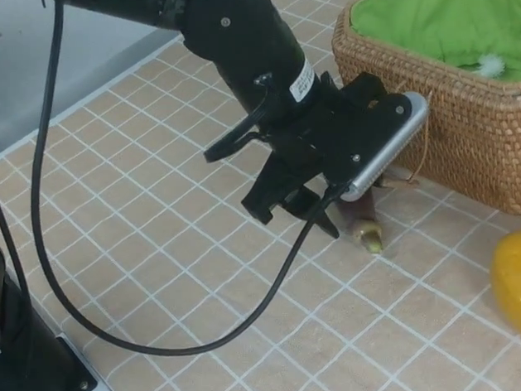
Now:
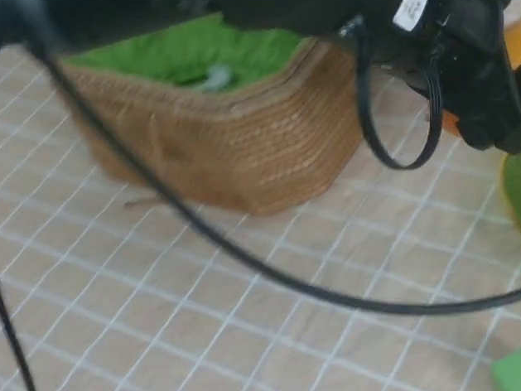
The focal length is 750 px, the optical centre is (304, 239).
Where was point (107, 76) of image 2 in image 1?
[392, 47]
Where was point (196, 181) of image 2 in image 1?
[454, 165]
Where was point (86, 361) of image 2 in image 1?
[316, 315]
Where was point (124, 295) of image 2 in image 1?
[361, 261]
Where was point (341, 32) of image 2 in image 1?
moved
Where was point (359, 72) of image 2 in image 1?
moved
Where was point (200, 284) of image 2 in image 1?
[438, 267]
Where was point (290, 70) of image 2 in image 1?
out of view
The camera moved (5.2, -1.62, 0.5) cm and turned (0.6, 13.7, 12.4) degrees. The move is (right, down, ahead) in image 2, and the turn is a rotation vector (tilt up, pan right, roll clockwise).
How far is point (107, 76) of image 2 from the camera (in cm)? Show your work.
In image 1: (392, 47)
Lens distortion: small
With the camera's turn undone = (392, 47) rotated by (-0.6, -13.7, -12.4) degrees = (170, 59)
Disparity in x = 170 - 107 = 63 px
Pixels from centre = 170 - 304 = -134 px
Depth = (focal length · move right - pixels from centre · move ahead) / disparity = (750 · 5.2 - (-134) · 0.5) / 63 = (3900 - (-67)) / 63 = 3967 / 63 = 63.0 cm
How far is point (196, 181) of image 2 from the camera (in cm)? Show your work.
In image 1: (454, 165)
Lens distortion: small
With the camera's turn undone = (454, 165) rotated by (-0.6, -13.7, -12.4) degrees = (256, 163)
Disparity in x = 256 - 196 = 60 px
Pixels from centre = 256 - 304 = -48 px
Depth = (focal length · move right - pixels from centre · move ahead) / disparity = (750 · 5.2 - (-48) · 0.5) / 60 = (3900 - (-24)) / 60 = 3924 / 60 = 65.4 cm
